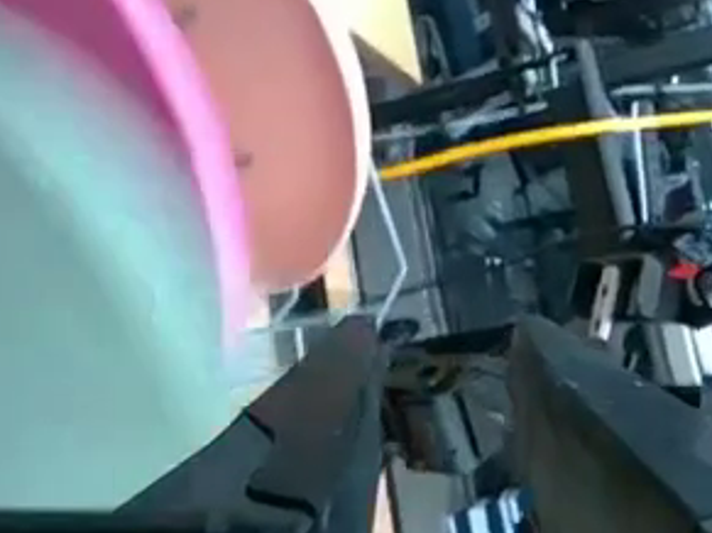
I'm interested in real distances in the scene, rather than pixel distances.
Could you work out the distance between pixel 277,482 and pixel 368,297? 0.793 metres.
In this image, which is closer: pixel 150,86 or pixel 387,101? Pixel 150,86.
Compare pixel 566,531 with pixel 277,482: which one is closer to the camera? Pixel 277,482.
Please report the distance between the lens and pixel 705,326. 0.502 metres.
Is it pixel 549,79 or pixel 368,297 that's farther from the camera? Pixel 549,79.
